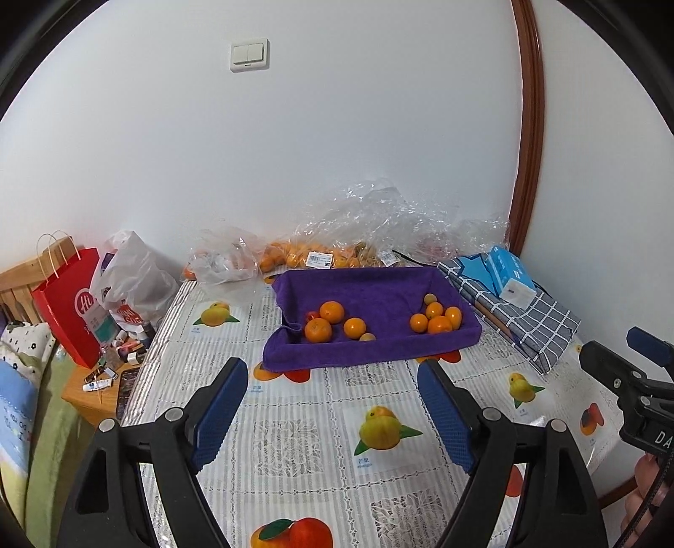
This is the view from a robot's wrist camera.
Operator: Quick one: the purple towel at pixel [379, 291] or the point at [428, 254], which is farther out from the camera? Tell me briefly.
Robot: The point at [428, 254] is the more distant one.
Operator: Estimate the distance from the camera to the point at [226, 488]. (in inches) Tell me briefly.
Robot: It's 8 inches away.
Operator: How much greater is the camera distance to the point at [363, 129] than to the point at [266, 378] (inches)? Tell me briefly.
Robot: Depth difference is 7 inches.
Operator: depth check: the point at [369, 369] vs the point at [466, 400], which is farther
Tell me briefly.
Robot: It would be the point at [369, 369].
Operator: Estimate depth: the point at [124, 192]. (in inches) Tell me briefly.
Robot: Approximately 19 inches.
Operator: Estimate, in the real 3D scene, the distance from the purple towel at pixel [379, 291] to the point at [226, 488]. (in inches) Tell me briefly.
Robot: I get 17 inches.
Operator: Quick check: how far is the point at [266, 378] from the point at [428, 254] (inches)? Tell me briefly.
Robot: Best guess: 18 inches.
